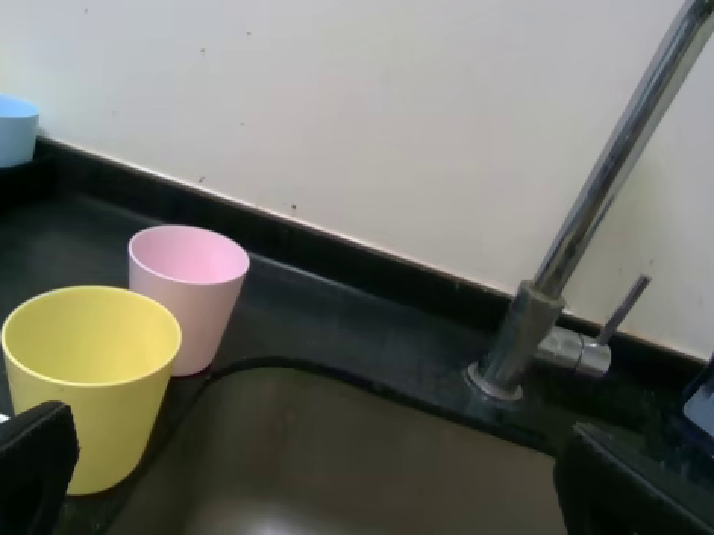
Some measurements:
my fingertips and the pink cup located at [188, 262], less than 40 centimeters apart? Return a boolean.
True
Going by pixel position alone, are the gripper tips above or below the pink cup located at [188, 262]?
Below
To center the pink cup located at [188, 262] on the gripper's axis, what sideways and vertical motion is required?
Left: 9.7 centimeters; down: 9.0 centimeters
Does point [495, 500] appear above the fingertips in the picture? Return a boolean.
False
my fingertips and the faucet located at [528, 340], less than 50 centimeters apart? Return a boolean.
True
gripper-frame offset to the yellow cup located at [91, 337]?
Left: 12.7 centimeters; down: 8.7 centimeters; forward: 15.0 centimeters
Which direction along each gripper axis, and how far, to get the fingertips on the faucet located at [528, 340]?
Right: 17.1 centimeters; down: 17.3 centimeters; forward: 26.8 centimeters
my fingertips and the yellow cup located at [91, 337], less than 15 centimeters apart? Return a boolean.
False
